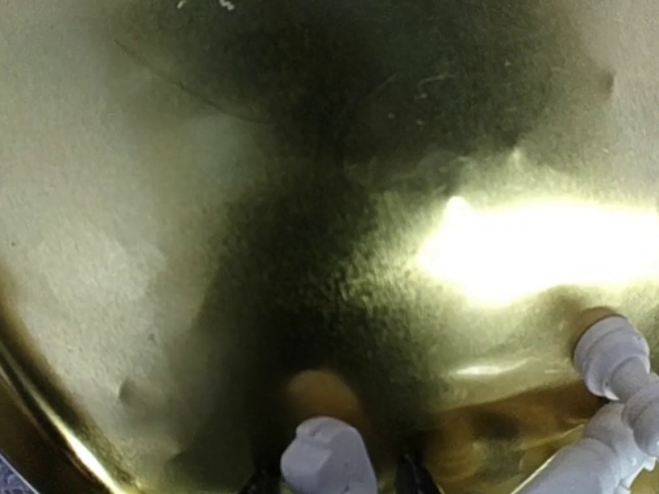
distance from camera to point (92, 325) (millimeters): 72
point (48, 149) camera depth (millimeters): 60
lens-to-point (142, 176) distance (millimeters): 63
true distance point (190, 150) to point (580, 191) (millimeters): 62
